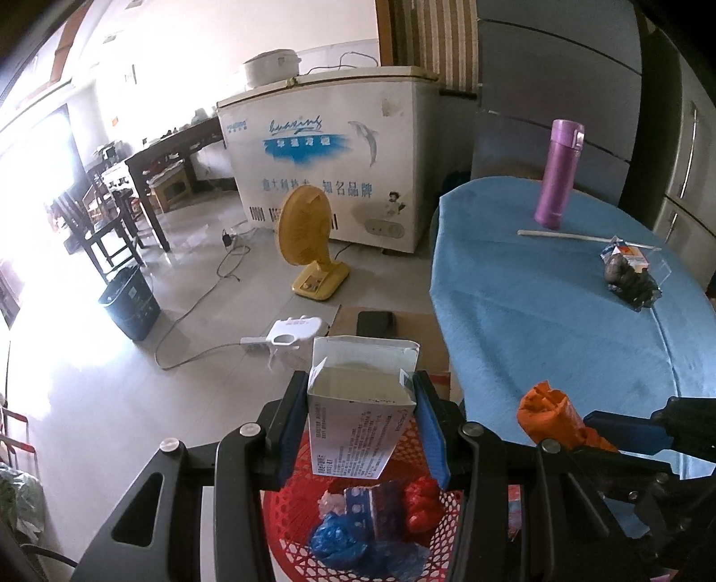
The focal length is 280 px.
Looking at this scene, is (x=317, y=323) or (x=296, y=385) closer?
(x=296, y=385)

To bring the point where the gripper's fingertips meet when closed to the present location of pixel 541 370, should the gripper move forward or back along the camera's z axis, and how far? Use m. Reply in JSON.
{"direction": "forward", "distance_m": 0.111}

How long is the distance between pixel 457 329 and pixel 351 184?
1027mm

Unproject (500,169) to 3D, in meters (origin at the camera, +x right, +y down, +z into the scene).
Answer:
(0.488, -0.472, 0.767)

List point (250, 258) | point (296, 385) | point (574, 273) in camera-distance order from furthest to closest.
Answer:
point (250, 258) → point (574, 273) → point (296, 385)

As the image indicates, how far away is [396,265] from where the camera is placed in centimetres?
131.1

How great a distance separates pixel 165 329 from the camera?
115.5 cm

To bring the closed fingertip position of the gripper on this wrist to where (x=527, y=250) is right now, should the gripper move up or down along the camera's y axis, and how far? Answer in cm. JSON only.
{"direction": "up", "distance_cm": 12.9}

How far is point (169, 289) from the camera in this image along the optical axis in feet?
4.510

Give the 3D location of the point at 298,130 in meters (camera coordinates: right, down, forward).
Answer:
(-0.267, -0.795, 1.031)

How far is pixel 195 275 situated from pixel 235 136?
84.1cm

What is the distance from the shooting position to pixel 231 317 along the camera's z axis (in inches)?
46.12

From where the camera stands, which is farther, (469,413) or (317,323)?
(317,323)

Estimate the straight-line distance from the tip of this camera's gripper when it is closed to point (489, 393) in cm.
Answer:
19.3

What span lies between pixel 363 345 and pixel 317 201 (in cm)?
102.7

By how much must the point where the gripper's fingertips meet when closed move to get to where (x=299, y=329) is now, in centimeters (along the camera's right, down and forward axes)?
(-17.4, 3.2, 67.5)

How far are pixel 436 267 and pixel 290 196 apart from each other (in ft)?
2.627

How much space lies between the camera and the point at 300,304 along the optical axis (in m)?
1.190

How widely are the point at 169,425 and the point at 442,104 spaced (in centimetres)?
199.4

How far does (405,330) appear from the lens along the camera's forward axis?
52.8cm

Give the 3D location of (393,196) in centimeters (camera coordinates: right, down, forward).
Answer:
(15.2, -47.4, 110.6)

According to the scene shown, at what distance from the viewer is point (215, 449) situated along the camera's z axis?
68 mm

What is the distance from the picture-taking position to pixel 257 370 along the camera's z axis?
976 millimetres

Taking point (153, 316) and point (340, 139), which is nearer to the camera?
point (340, 139)

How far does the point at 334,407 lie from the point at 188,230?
7.716 feet

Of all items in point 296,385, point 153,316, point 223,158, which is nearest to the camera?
point 296,385

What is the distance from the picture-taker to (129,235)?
1.722 meters
